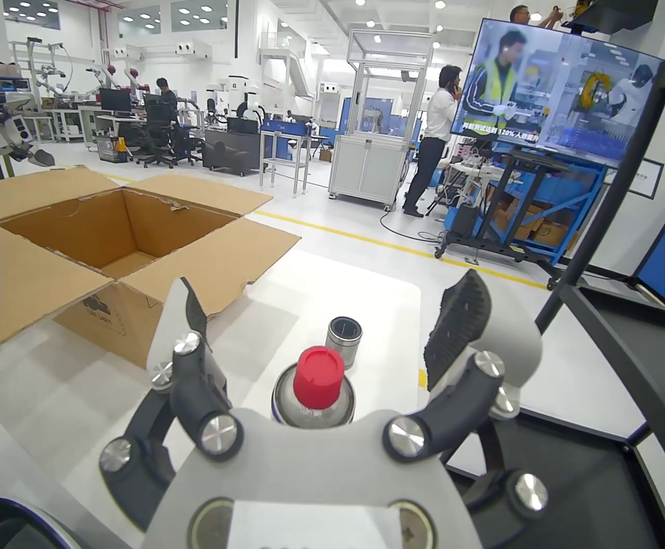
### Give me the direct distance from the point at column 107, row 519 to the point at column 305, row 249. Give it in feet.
6.6 ft

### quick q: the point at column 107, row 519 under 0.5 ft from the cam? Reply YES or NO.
NO

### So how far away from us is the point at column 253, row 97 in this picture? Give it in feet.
12.9 ft

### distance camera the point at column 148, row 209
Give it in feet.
1.7 ft

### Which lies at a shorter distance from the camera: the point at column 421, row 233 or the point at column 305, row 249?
the point at column 305, row 249

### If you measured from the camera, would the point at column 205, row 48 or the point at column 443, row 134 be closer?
the point at column 443, row 134

